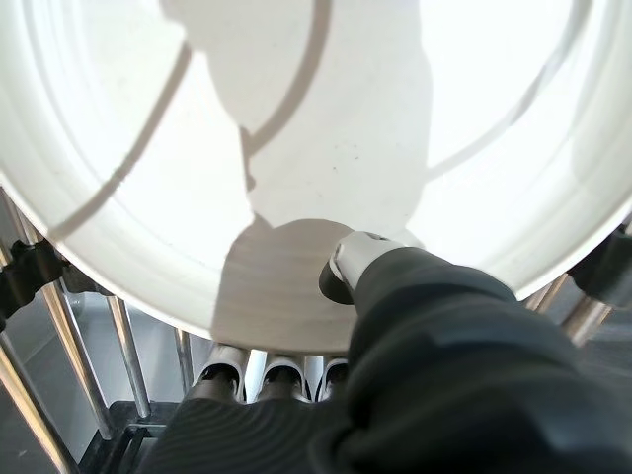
1. Where in the image can you see a plate?
(x=295, y=119)
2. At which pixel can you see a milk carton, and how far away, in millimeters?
The camera can't see the milk carton from here.
3. What's the distance from my viewpoint to the point at (x=241, y=112)? Tell me briefly.
Estimated at 111 mm.
